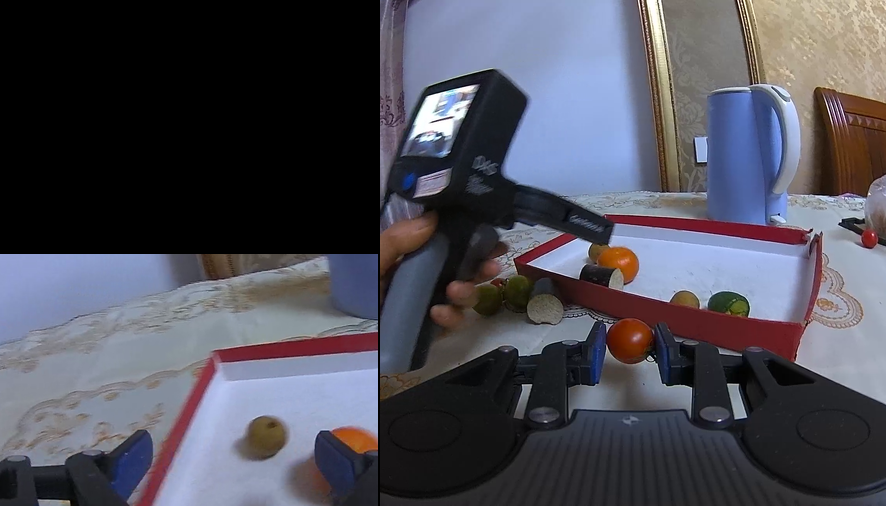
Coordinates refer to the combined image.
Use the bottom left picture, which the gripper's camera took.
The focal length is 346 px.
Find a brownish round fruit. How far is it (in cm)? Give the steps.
Location: (267, 437)
Endpoints: (249, 424), (283, 446)
Size in pixels = √((283 − 249)² + (446 − 424)²) = 40 px
True size ≈ 2.9 cm
Distance from the camera = focal length × true size / size in pixels = 346 × 2.9 / 40 = 25.1 cm
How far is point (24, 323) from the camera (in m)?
0.877
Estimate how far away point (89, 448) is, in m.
0.295
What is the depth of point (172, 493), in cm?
21.9
